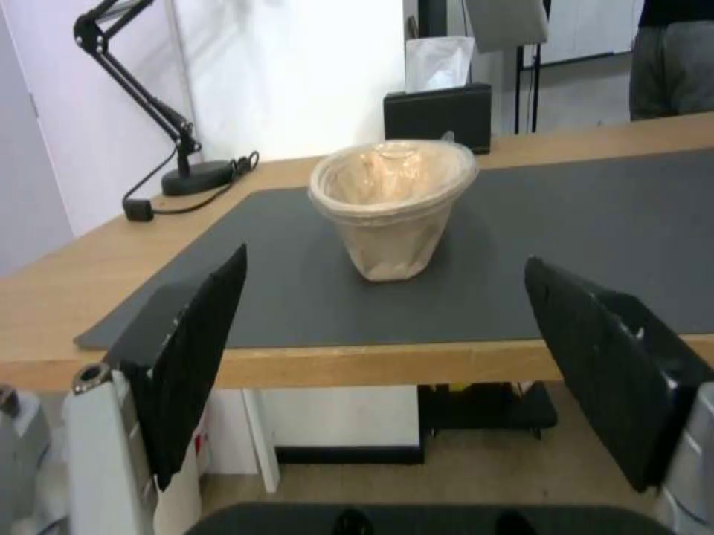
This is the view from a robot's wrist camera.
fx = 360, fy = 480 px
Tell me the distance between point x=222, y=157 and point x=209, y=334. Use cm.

87.5 cm

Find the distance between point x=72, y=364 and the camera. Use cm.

29.0 cm

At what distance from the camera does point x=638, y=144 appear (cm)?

61.5 cm

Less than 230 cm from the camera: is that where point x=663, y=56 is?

Yes

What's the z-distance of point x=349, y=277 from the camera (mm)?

344 mm

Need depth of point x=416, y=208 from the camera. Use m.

0.254 m

